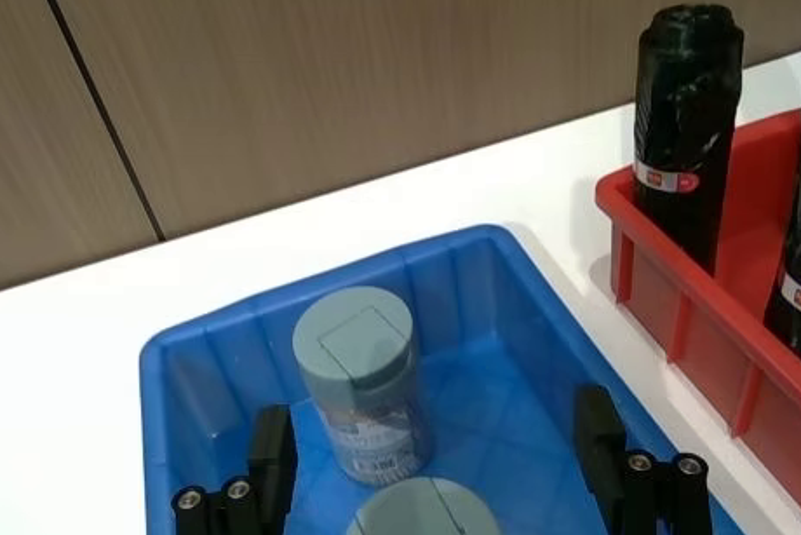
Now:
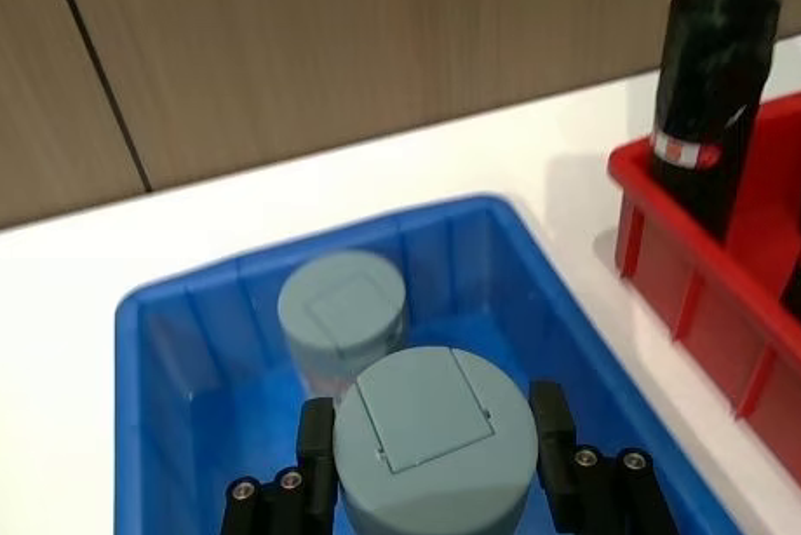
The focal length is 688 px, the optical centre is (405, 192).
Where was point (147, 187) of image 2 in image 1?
[160, 235]
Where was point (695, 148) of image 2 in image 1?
[674, 176]
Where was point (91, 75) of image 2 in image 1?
[103, 131]
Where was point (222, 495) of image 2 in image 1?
hidden
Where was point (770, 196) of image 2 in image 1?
[761, 215]
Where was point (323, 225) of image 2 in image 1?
[328, 264]
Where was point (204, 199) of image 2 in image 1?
[215, 243]
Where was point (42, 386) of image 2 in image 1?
[65, 430]
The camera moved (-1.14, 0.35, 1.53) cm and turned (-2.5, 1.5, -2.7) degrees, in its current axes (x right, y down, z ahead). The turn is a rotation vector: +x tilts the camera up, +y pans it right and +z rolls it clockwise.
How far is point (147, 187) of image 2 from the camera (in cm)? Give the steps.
Same point in image 1: (160, 235)
Lens distortion: small
With the camera's turn undone = (160, 235) rotated by (2.5, -1.5, 2.7) degrees = (139, 193)
Disparity in x = 139 - 147 = -8 px, too small to triangulate
Depth by eye ≈ 45.6 cm
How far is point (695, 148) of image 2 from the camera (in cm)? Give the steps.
Same point in image 1: (674, 176)
Lens distortion: small
With the camera's turn undone = (674, 176) rotated by (2.5, -1.5, 2.7) degrees = (655, 158)
Disparity in x = 655 - 695 = -40 px
Pixels from centre = 655 - 405 = 250 px
Depth = (focal length · move right - pixels from centre · move ahead) / disparity = (688 · (-1.14) - 250 · 1.53) / (-40) = (-784.32 - 382.5) / (-40) = -1166.82 / (-40) = 29.2 cm
